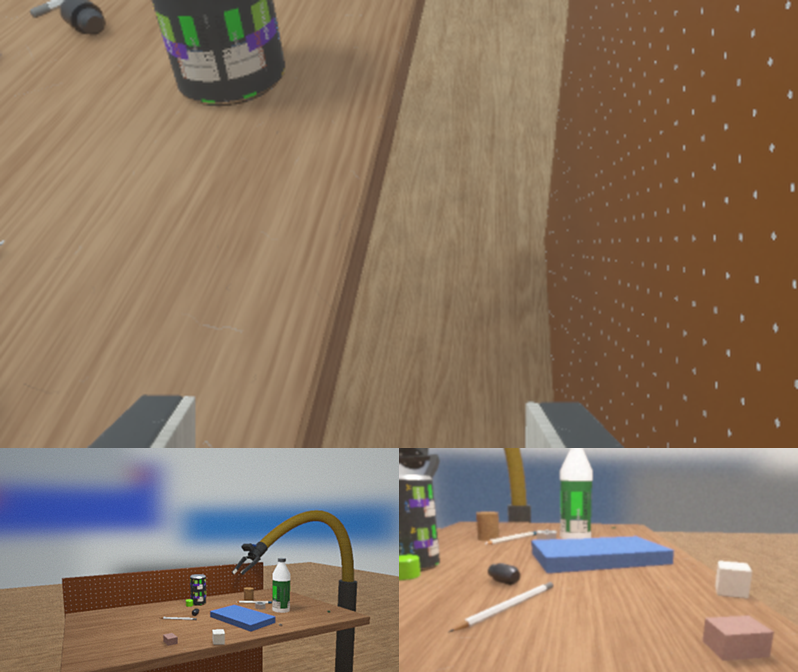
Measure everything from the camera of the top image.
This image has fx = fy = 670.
[request] What forward distance along the approach axis separates the fingertips from the plug? Report lengths in meters. Format: JSON
[reply] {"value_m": 0.345}
[request] You're looking through the wrist camera. How would you move to aim straight at the plug? Report lengths in meters. Format: JSON Use signs: + is left and up.
[reply] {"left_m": 0.195, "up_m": 0.133}
